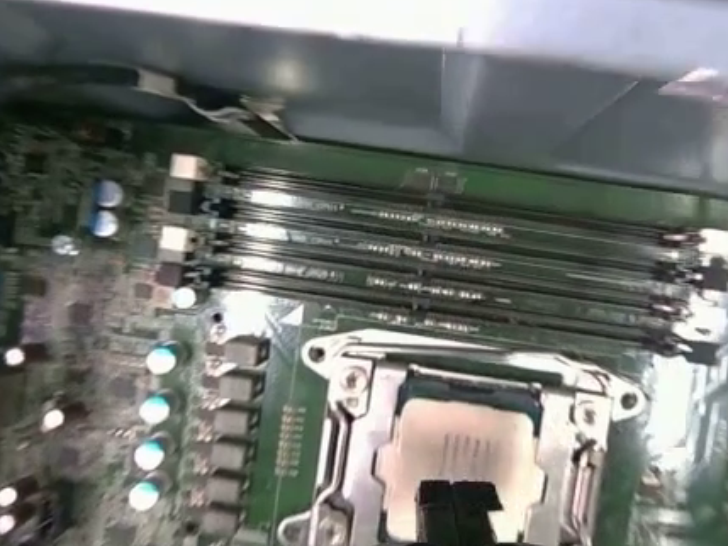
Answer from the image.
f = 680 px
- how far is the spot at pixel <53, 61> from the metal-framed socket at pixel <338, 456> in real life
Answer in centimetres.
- Close to 13.1 centimetres.
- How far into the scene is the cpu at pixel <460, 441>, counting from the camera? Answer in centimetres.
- The depth is 19.8 centimetres.
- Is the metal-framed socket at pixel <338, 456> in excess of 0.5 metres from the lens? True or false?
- False.
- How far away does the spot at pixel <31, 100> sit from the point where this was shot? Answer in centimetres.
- Maybe 21.4 centimetres.
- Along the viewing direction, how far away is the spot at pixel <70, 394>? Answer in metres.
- Somewhere near 0.219 metres.
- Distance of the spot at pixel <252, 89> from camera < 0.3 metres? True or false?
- True.
